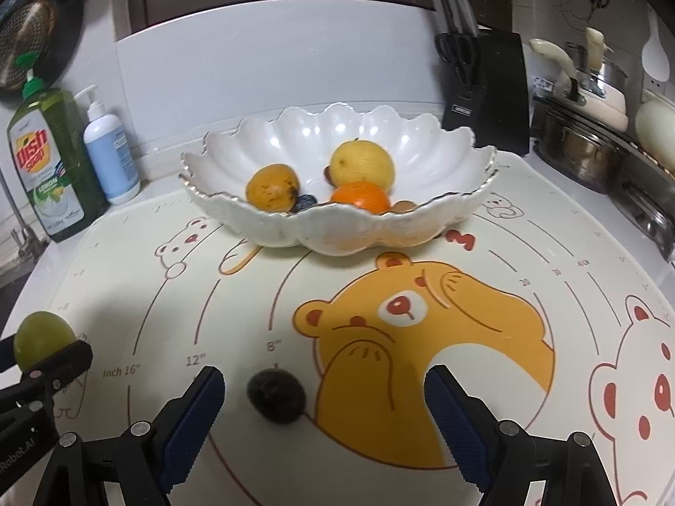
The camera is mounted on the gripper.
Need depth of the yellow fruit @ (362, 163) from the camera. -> Maybe 21.3 centimetres.
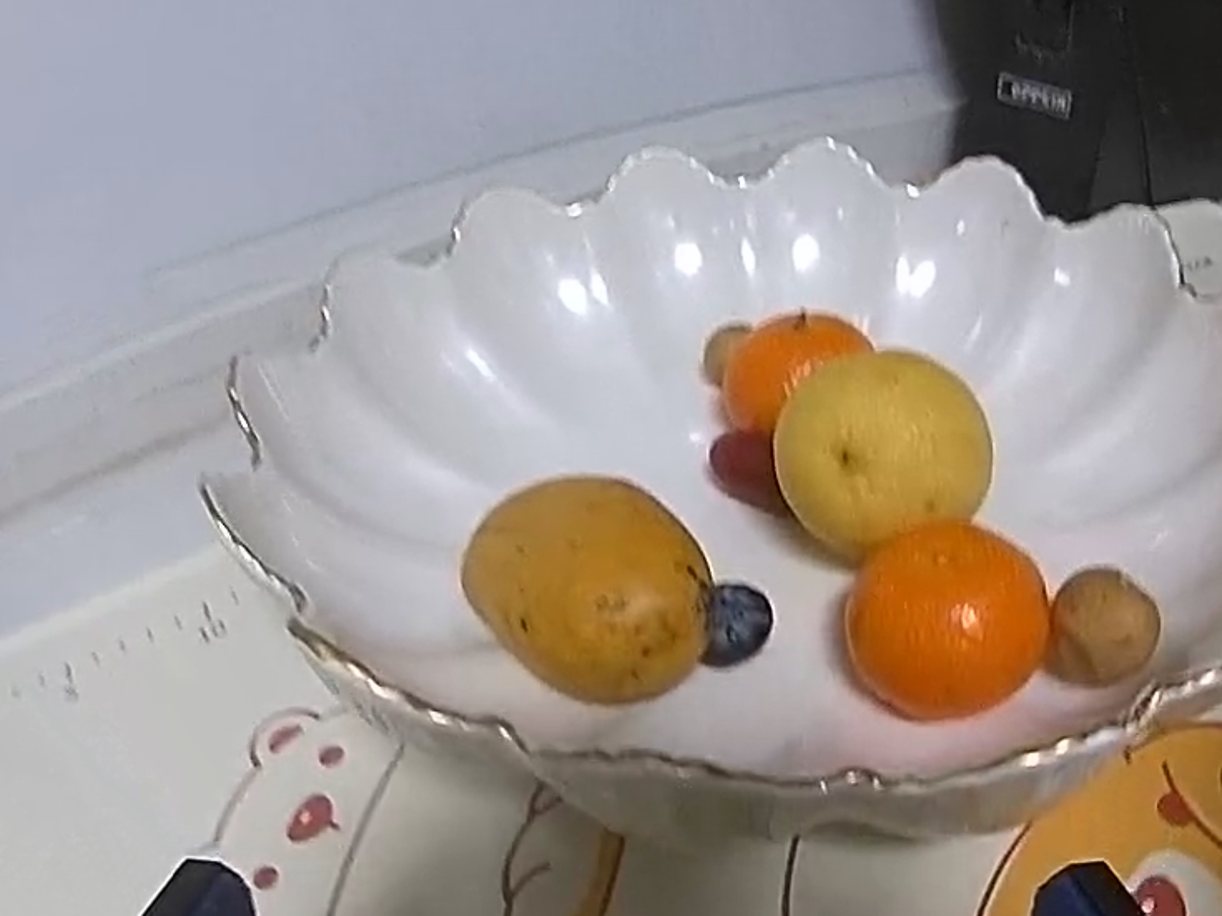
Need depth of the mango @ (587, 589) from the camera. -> Maybe 21.9 centimetres.
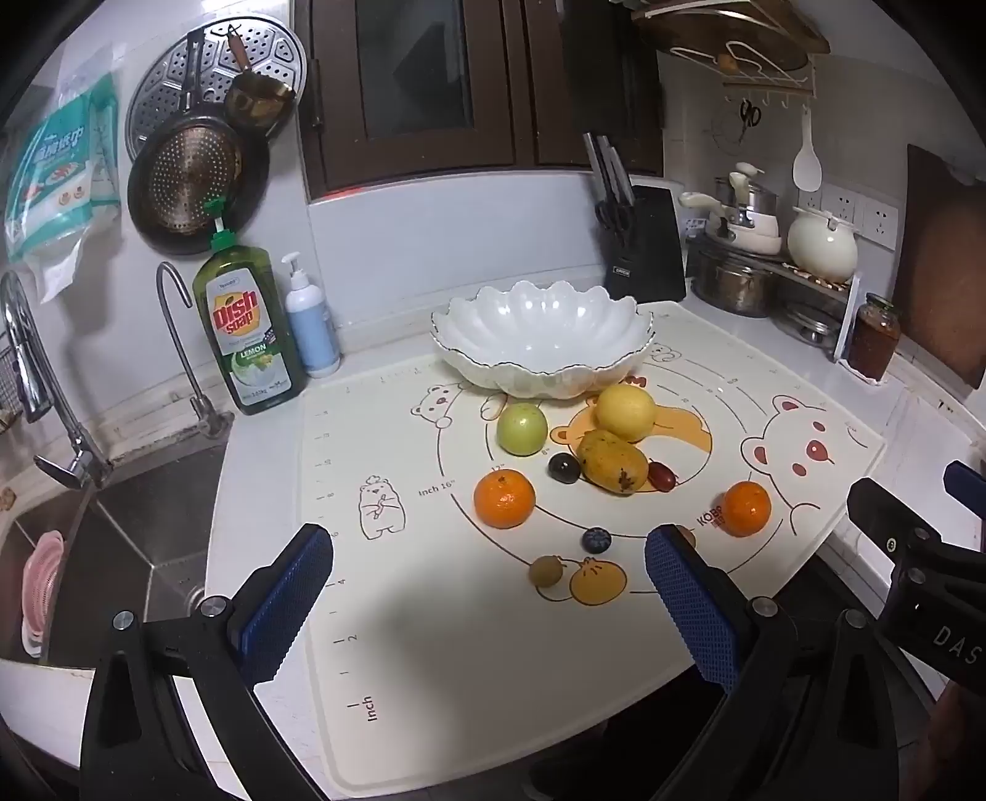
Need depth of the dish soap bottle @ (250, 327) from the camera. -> Maybe 39.8 centimetres.
